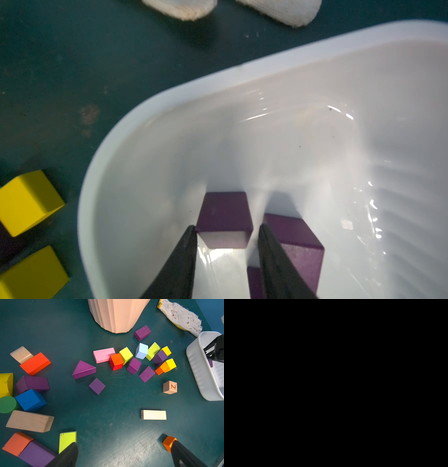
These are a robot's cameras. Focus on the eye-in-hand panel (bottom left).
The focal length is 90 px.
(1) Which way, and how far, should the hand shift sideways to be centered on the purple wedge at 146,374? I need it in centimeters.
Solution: 7.0cm to the right
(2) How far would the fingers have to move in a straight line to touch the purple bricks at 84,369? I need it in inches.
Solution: 7.3in
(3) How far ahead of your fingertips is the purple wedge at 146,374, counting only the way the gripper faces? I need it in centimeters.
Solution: 21.4cm
